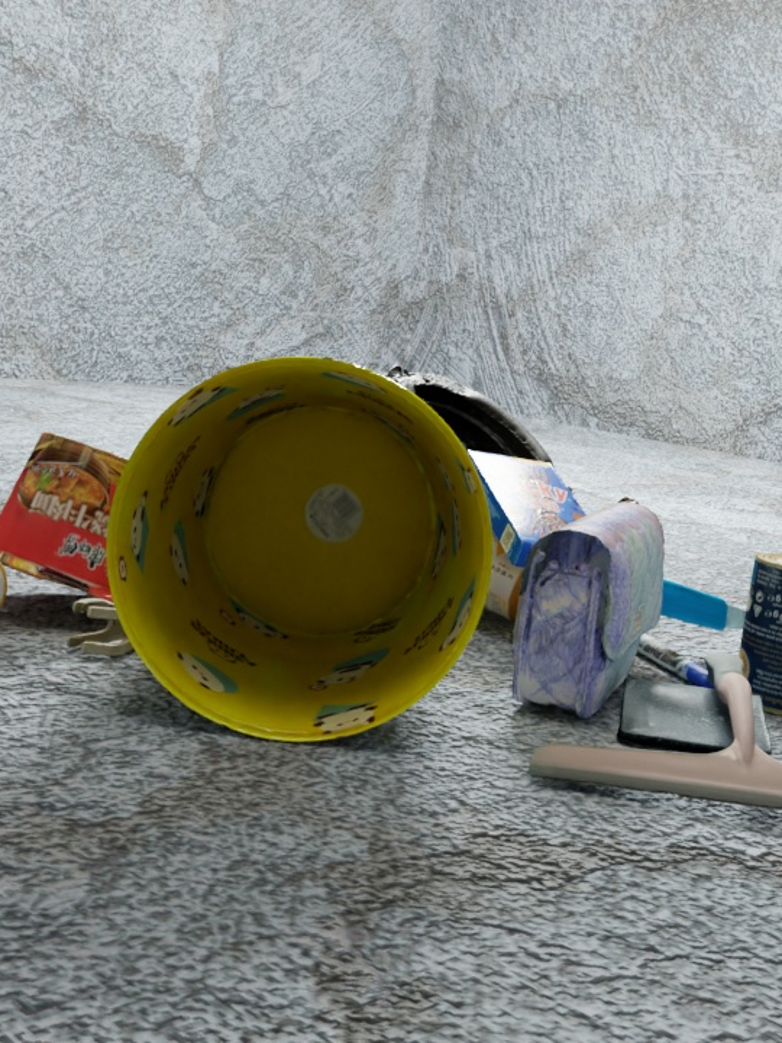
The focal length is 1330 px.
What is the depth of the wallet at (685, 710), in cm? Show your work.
Endpoints: (620, 713), (766, 730)
Physical span: about 10.1 cm
Apparent span = sqrt((766 - 620)^2 + (730 - 713)^2) = 147 px
Distance = focal length * physical span / apparent span = 1330 * 10.1 / 147 = 91.4 cm
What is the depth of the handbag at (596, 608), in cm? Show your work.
Endpoints: (625, 499), (581, 718)
Physical span: about 16.2 cm
Apparent span = sqrt((625 - 581)^2 + (718 - 499)^2) = 223 px
Distance = focal length * physical span / apparent span = 1330 * 16.2 / 223 = 96.6 cm
